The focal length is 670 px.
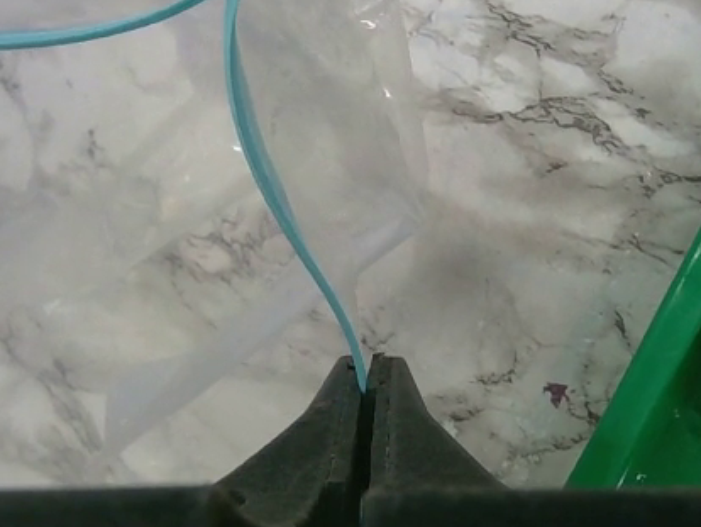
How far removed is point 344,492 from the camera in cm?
7.6

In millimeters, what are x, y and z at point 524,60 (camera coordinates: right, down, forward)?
(68, -80, 258)

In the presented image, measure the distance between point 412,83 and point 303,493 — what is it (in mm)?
230

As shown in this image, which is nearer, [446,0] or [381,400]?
[381,400]

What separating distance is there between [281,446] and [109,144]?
29.6 centimetres

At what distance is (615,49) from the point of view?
0.243 m

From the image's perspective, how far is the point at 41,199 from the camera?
1.218 ft

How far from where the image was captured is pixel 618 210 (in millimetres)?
238

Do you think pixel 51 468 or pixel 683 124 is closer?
pixel 683 124

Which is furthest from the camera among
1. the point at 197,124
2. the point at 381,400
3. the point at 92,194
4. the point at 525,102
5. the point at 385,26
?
the point at 92,194

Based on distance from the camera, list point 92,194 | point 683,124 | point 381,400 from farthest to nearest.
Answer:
point 92,194 → point 683,124 → point 381,400

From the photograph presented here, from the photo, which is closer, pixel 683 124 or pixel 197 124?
pixel 683 124

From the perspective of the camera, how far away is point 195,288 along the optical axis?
32.3 centimetres

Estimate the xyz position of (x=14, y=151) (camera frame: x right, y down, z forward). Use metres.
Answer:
(-0.186, -0.062, 0.384)

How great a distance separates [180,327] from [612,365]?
0.199 metres

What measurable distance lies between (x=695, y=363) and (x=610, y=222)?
0.201 ft

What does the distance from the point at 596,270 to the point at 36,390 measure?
0.296 m

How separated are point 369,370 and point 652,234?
0.492 feet

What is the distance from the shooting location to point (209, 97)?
0.326 metres

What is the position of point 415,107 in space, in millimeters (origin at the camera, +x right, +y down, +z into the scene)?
(28, -65, 277)

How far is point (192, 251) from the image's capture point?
0.325 meters

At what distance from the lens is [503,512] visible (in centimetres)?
3.2

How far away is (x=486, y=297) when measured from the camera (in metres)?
0.259
